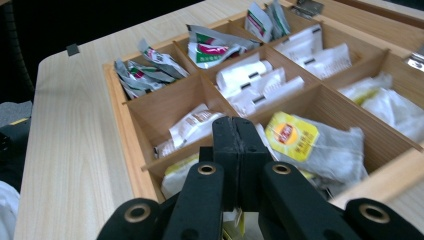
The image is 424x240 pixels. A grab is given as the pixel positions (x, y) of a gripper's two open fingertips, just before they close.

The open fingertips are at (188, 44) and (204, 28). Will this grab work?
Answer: Yes

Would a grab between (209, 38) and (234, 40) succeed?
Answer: No

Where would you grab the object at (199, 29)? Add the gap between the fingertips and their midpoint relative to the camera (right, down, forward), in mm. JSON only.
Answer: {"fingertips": [[215, 46], [226, 33]], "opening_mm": 26, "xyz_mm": [10, -80, 218]}

